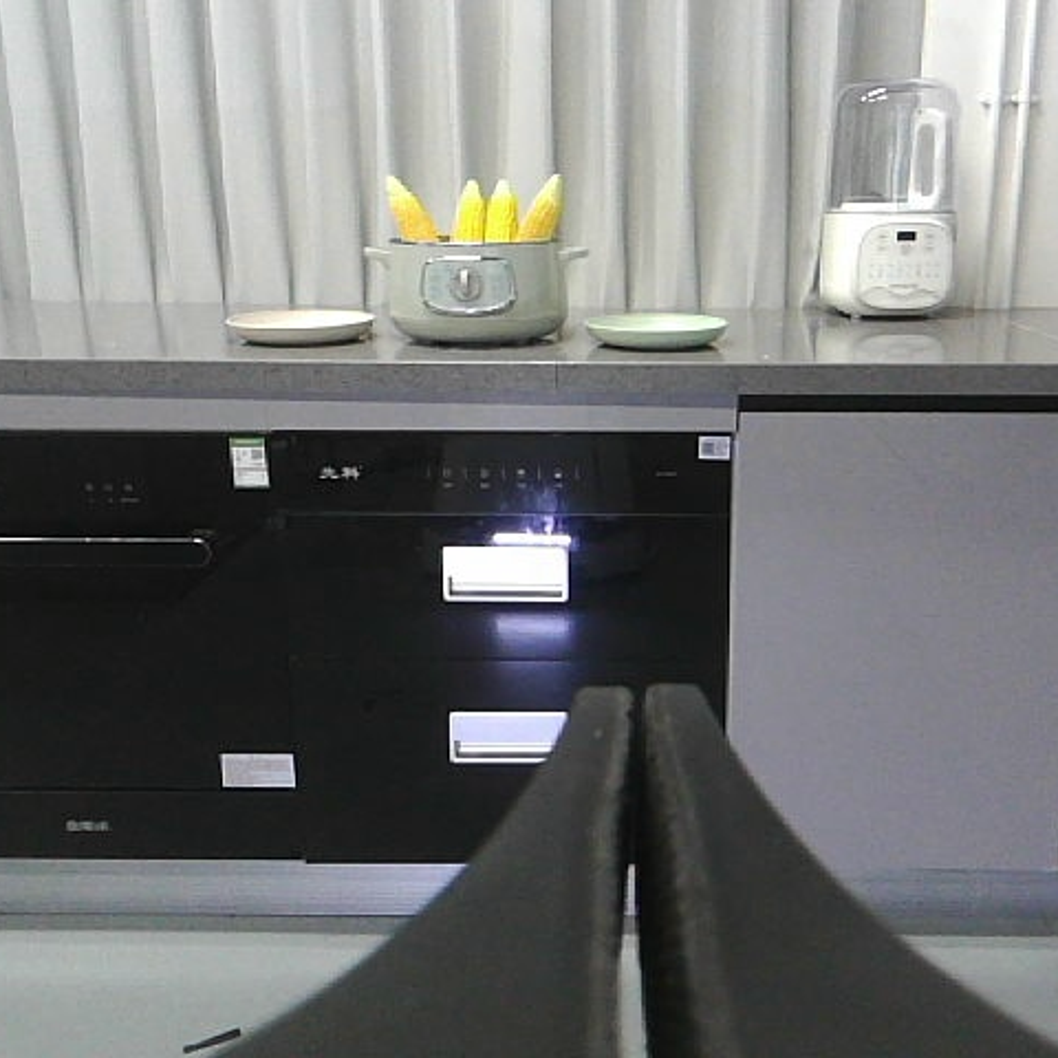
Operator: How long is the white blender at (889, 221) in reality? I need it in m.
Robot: 0.36 m
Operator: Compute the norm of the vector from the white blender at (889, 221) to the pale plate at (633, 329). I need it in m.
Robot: 0.52 m
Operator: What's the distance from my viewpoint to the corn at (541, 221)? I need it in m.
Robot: 1.47 m
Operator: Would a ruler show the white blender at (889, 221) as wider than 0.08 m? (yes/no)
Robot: Yes
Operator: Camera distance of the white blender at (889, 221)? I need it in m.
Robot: 1.70 m
